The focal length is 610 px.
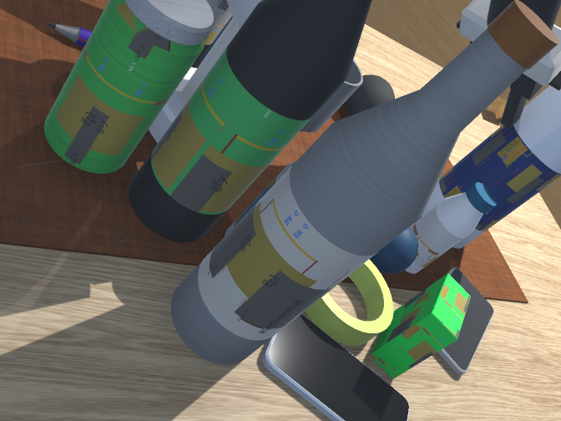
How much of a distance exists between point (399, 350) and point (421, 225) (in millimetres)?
163

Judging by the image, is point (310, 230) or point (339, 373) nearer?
point (310, 230)

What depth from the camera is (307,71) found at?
0.374 metres

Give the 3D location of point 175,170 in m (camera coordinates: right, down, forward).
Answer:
(-0.076, -0.029, 0.442)

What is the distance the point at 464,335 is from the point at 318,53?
39.6cm

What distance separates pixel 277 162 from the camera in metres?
0.644

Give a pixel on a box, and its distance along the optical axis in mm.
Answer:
[422,327], 512 mm

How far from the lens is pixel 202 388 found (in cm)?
42.1

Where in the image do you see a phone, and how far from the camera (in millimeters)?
[331, 376], 491 millimeters

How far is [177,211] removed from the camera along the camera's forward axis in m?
0.460

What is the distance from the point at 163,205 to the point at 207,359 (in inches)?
4.69

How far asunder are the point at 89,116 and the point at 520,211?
77.4 cm

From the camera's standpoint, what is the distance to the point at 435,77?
0.319 m

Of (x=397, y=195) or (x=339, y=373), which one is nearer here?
(x=397, y=195)

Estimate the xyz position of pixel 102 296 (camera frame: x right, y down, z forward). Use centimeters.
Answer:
(-12.3, 5.9, 41.7)

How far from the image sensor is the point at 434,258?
0.655 metres

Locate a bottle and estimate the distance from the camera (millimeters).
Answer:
(551, 135), 655 millimeters

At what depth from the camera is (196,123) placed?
421mm

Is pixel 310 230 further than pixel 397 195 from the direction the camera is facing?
Yes

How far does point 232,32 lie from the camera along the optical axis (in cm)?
49.8
